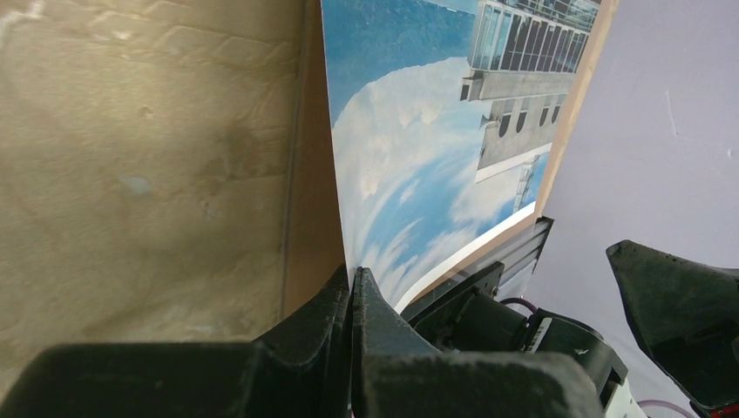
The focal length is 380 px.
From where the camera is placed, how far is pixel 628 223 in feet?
1.761

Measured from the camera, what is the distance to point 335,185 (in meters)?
0.175

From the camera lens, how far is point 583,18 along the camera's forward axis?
34.6cm

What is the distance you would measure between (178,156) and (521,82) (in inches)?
10.29

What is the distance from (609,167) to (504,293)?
239 millimetres

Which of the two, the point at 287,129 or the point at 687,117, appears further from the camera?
the point at 687,117

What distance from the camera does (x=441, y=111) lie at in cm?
21.7

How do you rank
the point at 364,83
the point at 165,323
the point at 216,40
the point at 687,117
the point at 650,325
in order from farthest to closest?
the point at 687,117
the point at 650,325
the point at 364,83
the point at 165,323
the point at 216,40

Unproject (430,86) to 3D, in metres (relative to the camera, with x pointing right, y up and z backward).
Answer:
(0.030, 0.067, -0.200)

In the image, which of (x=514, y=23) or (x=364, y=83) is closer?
(x=364, y=83)

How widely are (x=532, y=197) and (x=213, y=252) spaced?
1.218 feet

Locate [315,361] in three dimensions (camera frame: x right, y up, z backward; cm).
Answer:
(-1.0, -2.4, -6.0)

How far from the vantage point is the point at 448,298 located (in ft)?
1.136

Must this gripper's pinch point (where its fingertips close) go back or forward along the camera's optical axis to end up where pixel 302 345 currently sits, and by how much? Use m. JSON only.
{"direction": "back", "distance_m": 0.074}

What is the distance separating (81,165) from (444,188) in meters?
0.204

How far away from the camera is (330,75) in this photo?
147 millimetres

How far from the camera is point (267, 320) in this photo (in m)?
0.177

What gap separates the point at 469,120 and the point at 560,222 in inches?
16.65

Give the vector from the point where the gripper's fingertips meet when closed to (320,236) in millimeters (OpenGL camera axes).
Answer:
(-19, 13, -34)

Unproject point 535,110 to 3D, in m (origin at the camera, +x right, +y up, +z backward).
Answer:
(0.143, 0.091, -0.333)

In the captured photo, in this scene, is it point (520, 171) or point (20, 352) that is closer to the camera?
point (20, 352)

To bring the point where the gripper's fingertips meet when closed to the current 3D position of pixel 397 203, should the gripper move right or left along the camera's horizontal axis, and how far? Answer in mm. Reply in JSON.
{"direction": "right", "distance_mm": 21}

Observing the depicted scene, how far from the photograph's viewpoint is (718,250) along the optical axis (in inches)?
18.86

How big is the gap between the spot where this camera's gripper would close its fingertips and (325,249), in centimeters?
4.5

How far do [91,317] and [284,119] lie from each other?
9.1 cm

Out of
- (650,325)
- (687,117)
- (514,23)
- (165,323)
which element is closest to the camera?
(165,323)

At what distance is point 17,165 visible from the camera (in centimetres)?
8.9
